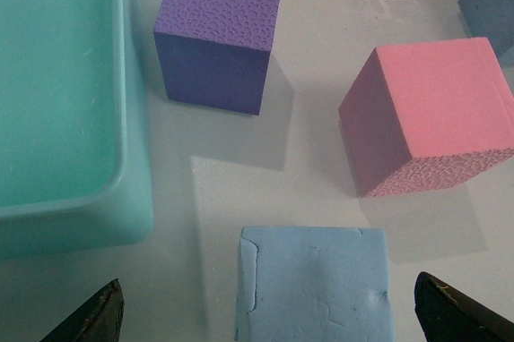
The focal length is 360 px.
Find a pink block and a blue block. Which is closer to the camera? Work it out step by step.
Pink block: at (427, 108), depth ≈ 16.5 cm
Blue block: at (313, 323), depth ≈ 13.4 cm
Depths: 13.4 < 16.5
Answer: blue block
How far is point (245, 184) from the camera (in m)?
0.221
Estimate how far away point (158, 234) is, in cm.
21.0
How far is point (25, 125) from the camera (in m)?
0.226
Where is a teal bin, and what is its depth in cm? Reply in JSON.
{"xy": [44, 141], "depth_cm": 22.4}
